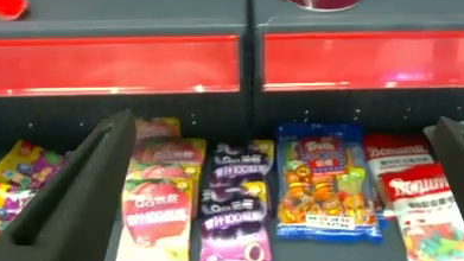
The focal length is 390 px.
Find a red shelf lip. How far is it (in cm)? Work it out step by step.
Pixel: (452, 58)
Opposite edges: (450, 31), (451, 87)
Apparent size = √((451 - 450)² + (87 - 31)²) = 56 px
True size ≈ 3.9 cm
Depth = focal length · true size / apparent size = 390 · 3.9 / 56 = 27.2 cm
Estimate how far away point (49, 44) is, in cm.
26.1
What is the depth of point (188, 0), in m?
0.29
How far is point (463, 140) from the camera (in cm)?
11.1
